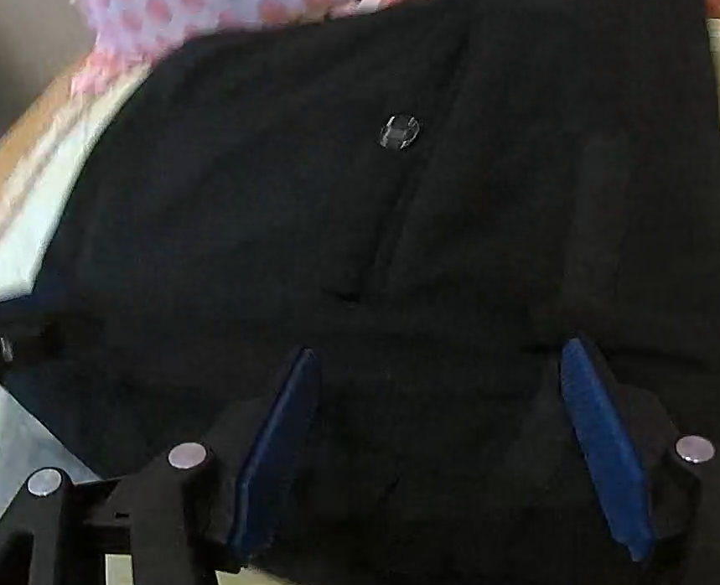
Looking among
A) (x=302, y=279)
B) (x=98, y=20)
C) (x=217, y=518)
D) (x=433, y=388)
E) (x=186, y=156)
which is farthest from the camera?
(x=98, y=20)

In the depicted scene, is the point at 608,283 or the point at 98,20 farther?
the point at 98,20

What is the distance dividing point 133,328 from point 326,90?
0.124 m

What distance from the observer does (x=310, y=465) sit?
4.92 inches

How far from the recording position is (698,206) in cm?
11.1

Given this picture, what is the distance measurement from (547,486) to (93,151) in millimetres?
299

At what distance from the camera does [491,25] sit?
0.178 metres

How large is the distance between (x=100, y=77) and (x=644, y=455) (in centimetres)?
54.8

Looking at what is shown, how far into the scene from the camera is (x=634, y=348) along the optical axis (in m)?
0.104

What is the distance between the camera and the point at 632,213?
11.8cm

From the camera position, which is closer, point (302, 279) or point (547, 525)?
point (547, 525)

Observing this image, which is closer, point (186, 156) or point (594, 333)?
point (594, 333)

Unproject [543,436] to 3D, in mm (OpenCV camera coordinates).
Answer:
(40, 34, 108)

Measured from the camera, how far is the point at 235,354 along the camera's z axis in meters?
0.156

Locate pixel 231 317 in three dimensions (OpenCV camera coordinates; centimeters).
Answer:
(-4.2, 0.9, 16.4)

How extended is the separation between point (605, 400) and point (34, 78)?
1.023 meters

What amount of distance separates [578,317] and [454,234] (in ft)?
0.137

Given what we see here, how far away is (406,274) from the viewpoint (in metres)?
0.138

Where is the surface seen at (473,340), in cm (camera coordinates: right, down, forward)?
(2.7, 1.2, 12.4)

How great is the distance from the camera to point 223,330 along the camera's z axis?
163 millimetres

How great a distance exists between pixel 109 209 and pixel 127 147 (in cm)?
4.5

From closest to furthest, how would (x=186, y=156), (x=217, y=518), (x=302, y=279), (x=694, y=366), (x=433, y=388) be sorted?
(x=217, y=518)
(x=694, y=366)
(x=433, y=388)
(x=302, y=279)
(x=186, y=156)

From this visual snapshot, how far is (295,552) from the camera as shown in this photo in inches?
4.77
